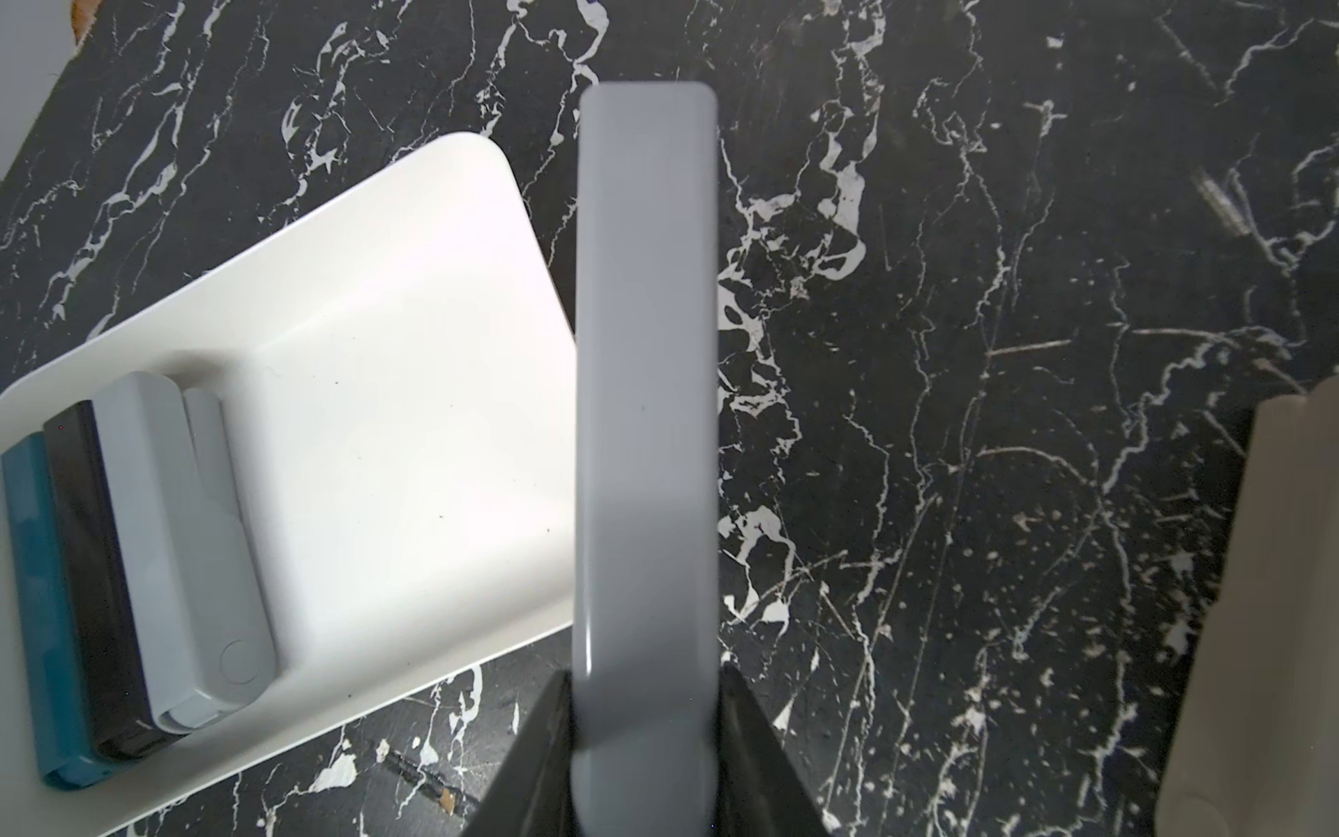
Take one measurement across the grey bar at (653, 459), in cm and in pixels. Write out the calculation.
Real span ≈ 2.3 cm
Opposite edges: (578, 459), (716, 460)
Span in the image = √((716 - 578)² + (460 - 459)²) = 138 px
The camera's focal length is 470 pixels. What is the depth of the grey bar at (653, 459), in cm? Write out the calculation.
Distance = focal length × real span / span in the image = 470 × 2.3 / 138 = 7.8 cm
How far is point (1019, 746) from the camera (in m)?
0.152
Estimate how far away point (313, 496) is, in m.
0.219
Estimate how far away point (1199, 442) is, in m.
0.159
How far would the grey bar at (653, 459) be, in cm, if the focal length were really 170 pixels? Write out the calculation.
Distance = focal length × real span / span in the image = 170 × 2.3 / 138 = 2.8 cm
